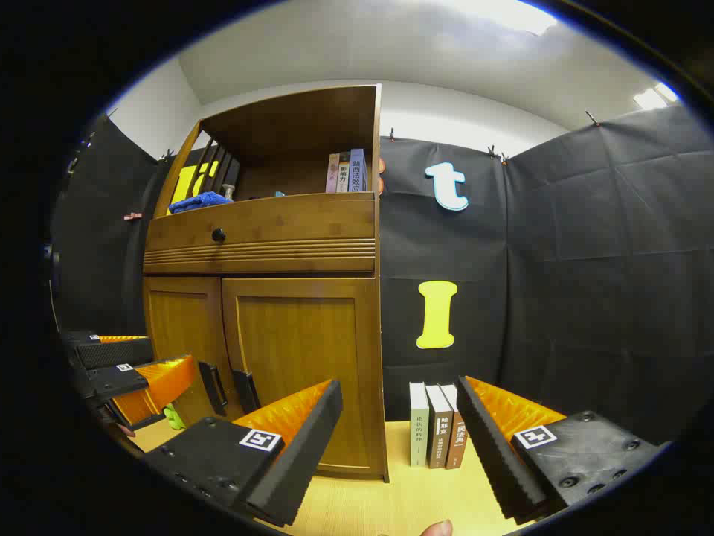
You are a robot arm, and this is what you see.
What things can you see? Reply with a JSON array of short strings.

["wooden cabinet", "books", "blue cloth-like item", "blue and white letter t", "yellow letter I", "black wall covering", "gripper jaws with orange parts", "square black-and-white markers", "ceiling lights"]

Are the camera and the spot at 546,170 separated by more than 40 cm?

yes

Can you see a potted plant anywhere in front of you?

No, there isn't one.

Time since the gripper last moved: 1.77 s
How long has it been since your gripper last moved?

It has been 1.77 s since my gripper last moved.

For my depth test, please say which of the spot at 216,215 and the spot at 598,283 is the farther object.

From the camera's viewpoint, the farther of the spot at 216,215 and the spot at 598,283 is the spot at 598,283.

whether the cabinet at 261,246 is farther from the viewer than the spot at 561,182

no

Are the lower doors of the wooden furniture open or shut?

The lower doors are shut.

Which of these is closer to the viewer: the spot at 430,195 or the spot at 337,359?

Of the spot at 430,195 and the spot at 337,359, the camera is closer to the spot at 337,359.

